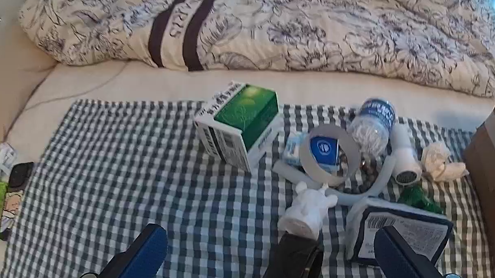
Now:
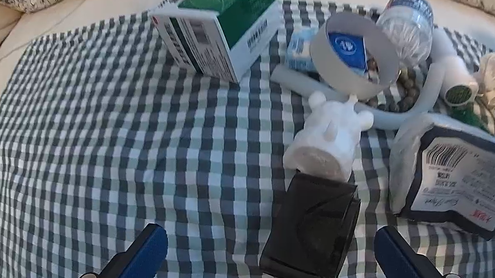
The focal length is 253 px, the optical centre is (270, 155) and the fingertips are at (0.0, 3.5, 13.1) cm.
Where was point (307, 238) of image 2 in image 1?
[289, 270]
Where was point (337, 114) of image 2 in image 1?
[311, 198]
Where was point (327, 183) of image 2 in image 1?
[303, 240]
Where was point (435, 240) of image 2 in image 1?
out of view
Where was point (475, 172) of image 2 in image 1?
[405, 232]
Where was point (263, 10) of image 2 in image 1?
[269, 121]
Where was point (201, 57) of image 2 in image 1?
[227, 153]
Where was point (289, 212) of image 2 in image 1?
[279, 256]
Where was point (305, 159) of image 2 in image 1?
[290, 225]
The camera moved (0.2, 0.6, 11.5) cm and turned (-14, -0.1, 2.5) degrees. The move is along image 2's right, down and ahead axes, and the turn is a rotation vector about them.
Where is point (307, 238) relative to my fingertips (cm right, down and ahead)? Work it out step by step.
In image 1: (289, 270)
Lens distortion: too large to triangulate
Estimated depth ≈ 13.8 cm
Right of the camera ≈ 2.2 cm
Down from the camera ≈ 4.7 cm
From the fingertips = (right, down, depth) − fingertips = (2.2, 4.7, 13.8) − (0.0, 3.5, 13.1) = (2.2, 1.2, 0.7) cm
Is that point where the fingertips would close? maybe
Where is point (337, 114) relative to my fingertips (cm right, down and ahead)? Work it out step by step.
In image 1: (311, 198)
Lens distortion: small
Without the rotation = (311, 198) rotated by (14, 0.1, -2.5) degrees = (311, 134)
Disparity in x = 311 − 337 = -26 px
Pixels from centre = 311 − 270 = 41 px
Depth = (focal length × move right − pixels from centre × move ahead) ÷ disparity = (253 × 0.2 − 41 × 11.5) ÷ (-26) = (50.6 − 471.5) ÷ (-26) = -420.9 ÷ (-26) = 16.2 cm
Right of the camera ≈ 4.5 cm
Down from the camera ≈ -2.7 cm
From the fingertips = (right, down, depth) − fingertips = (4.5, -2.7, 16.2) − (0.0, 3.5, 13.1) = (4.5, -6.2, 3.1) cm
Is that point where the fingertips would close? no
